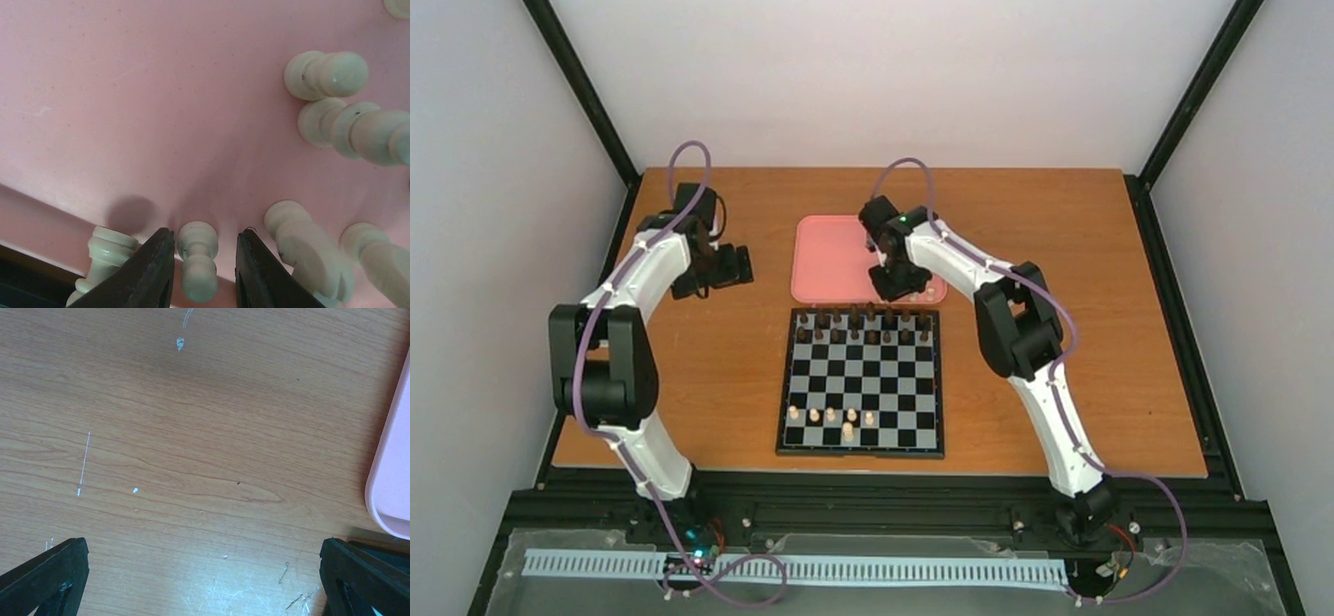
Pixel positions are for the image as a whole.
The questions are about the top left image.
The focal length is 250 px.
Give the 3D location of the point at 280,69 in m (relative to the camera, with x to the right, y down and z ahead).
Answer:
(0.025, -0.028, 0.084)

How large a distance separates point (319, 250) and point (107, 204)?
0.073 m

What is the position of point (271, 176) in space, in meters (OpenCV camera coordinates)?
(0.025, 0.009, 0.094)

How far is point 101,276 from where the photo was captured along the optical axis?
79mm

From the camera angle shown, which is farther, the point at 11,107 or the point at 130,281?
the point at 11,107

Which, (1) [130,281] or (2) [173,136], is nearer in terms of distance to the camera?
(1) [130,281]

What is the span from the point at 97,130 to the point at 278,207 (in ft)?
0.234

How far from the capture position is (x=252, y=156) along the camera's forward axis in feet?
0.300

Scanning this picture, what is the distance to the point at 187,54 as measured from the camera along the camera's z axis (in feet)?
0.269

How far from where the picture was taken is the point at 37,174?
9.0 cm

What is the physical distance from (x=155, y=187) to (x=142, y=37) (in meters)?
0.051

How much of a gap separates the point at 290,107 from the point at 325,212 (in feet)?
0.146

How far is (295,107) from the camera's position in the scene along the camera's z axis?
8.8 cm

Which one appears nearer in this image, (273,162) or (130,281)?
(130,281)

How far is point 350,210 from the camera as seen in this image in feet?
0.323

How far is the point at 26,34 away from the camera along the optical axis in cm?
7.9

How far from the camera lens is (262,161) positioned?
92mm

